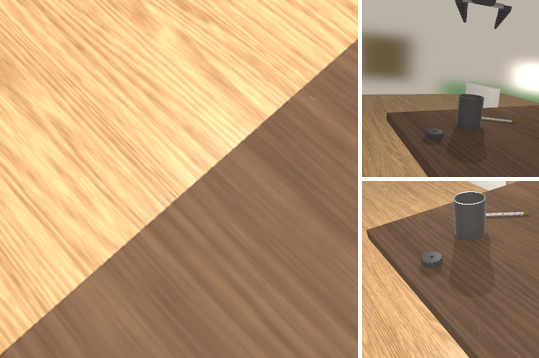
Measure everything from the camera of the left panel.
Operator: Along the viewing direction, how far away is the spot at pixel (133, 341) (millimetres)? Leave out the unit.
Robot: 456
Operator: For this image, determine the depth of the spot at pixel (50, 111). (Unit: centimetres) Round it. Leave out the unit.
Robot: 147
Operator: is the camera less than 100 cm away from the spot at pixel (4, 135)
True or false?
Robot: False.
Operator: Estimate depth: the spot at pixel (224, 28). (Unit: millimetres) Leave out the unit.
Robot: 1493
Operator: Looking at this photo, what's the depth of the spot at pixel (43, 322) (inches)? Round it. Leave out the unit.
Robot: 18
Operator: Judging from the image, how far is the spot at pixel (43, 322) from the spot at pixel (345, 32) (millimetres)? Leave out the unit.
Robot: 1112
